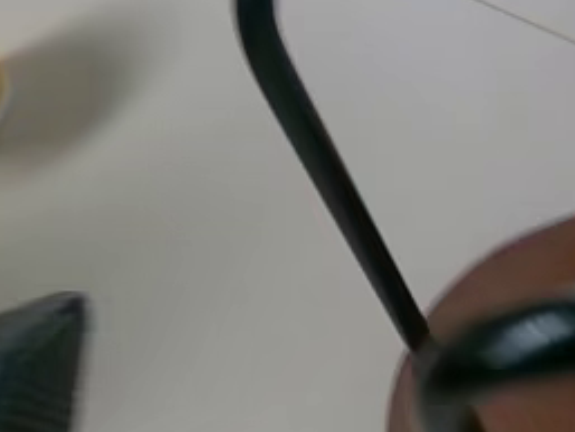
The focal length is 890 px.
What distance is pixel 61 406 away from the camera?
0.089m

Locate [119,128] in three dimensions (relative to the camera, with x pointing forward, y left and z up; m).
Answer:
(0.305, 0.058, 0.030)

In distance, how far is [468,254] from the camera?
0.725 ft

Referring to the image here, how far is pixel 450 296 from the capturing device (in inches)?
8.27

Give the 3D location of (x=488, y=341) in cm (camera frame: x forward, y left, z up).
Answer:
(7.3, -1.7, -1.0)

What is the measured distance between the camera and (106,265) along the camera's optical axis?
268 millimetres

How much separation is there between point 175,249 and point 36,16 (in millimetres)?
156

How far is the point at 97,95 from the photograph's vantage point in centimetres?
32.0

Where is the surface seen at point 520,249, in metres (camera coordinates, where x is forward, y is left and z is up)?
(0.210, -0.055, -0.008)

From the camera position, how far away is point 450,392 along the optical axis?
3.15 inches

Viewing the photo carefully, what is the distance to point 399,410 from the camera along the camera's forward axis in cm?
20.0

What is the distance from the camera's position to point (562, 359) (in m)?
0.072

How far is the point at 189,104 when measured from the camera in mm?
298
